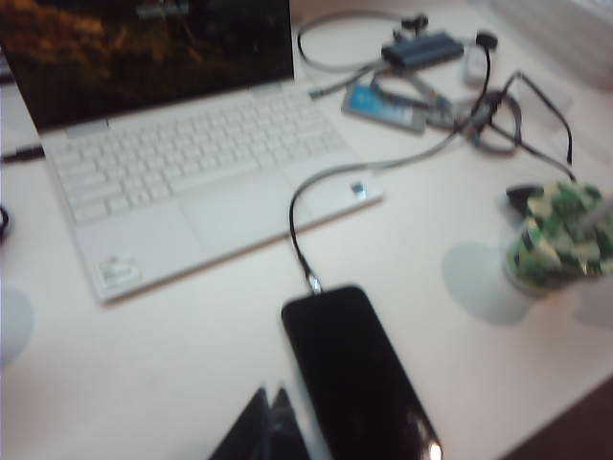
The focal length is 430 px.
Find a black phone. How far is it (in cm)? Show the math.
Pixel: (369, 411)
Edges: (313, 403), (400, 365)
Span in pixels = sqrt((400 - 313)**2 + (403 - 365)**2) = 95 px
True span ~ 8.0 cm
Distance = focal length * true span / span in pixels = 430 * 8.0 / 95 = 36.2 cm
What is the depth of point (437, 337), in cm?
39.2
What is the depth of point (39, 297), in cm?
35.4
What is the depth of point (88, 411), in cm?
31.4
